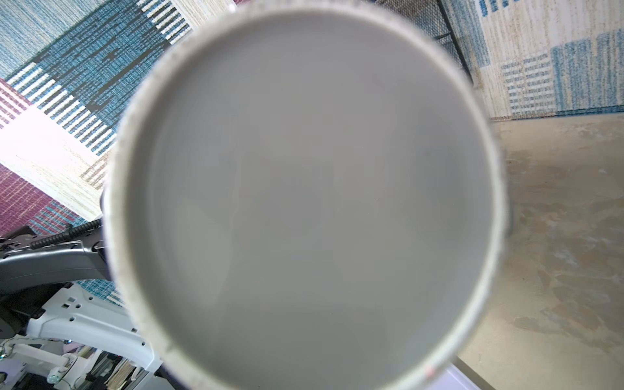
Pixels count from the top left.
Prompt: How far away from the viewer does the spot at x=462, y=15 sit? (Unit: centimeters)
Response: Roughly 41 centimeters.

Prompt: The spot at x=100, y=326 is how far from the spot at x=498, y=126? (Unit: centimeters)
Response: Roughly 81 centimeters.

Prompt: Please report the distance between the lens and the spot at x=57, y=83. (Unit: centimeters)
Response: Roughly 52 centimeters.

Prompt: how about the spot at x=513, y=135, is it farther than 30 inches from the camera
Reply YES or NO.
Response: NO.

